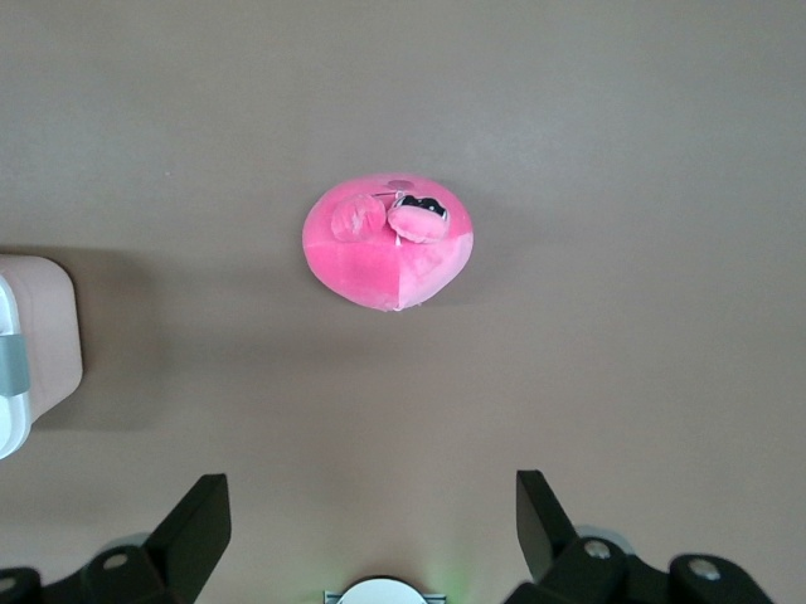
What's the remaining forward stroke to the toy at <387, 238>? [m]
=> 0.306 m.
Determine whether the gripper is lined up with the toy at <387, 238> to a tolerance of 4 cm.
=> No.
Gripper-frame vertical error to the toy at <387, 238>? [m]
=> 0.086 m up.
